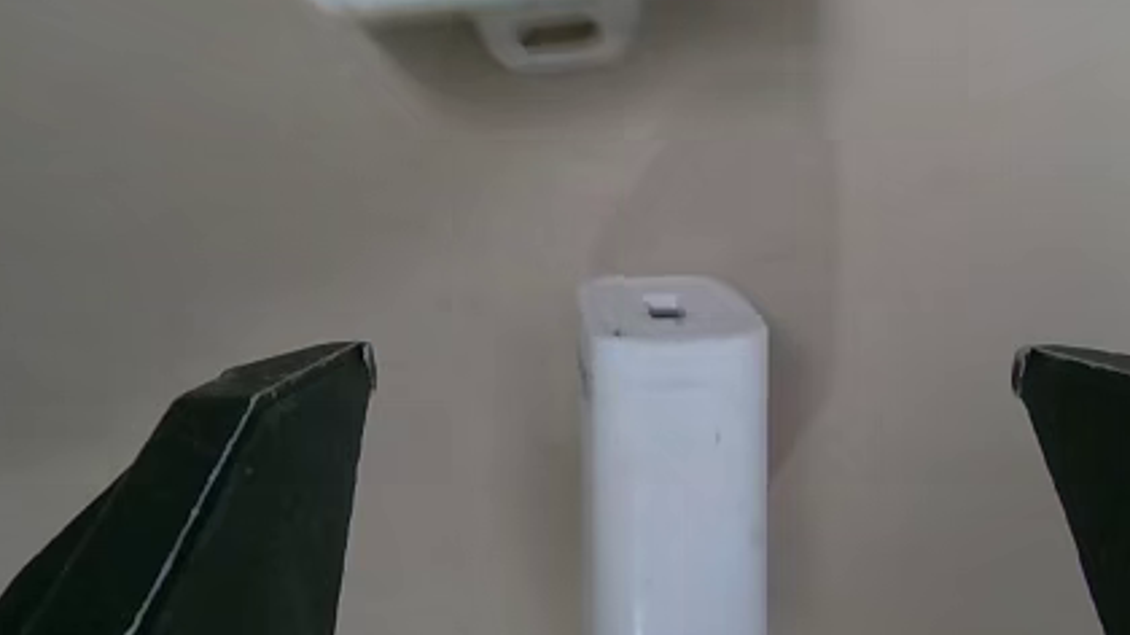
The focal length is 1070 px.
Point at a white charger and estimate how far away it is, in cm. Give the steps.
Location: (676, 480)
Opposite edges: (588, 498), (766, 492)
Apparent span = √((766 - 588)² + (498 - 492)²) = 178 px
Real span ≈ 2.3 cm
Distance from the camera = focal length · real span / apparent span = 1070 · 2.3 / 178 = 13.8 cm
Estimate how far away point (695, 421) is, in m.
0.132
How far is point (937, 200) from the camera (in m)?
0.167
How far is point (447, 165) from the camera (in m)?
0.156
